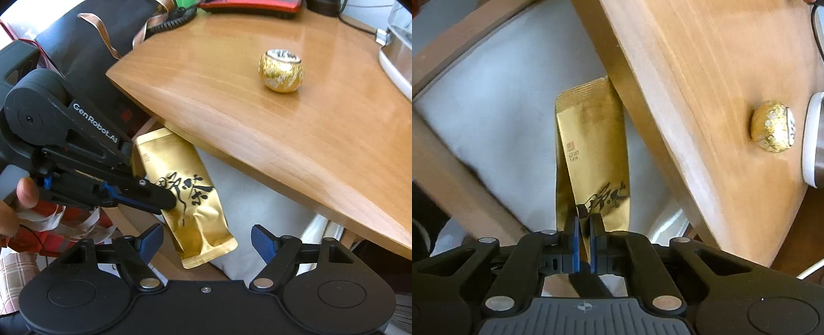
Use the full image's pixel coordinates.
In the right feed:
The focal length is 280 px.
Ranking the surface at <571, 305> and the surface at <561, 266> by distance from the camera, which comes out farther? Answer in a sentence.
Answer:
Looking at the surface at <571, 305> and the surface at <561, 266>, the one further back is the surface at <561, 266>.
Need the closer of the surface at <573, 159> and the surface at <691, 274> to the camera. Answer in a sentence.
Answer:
Between the surface at <573, 159> and the surface at <691, 274>, the one more in the foreground is the surface at <691, 274>.
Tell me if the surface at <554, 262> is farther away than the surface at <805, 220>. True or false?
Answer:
false
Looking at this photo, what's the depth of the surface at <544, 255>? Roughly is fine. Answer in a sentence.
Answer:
From the lens, the surface at <544, 255> is about 9 cm away.
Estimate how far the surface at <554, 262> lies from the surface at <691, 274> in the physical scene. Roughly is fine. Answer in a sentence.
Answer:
A straight line from the surface at <691, 274> to the surface at <554, 262> would be 5 cm long.
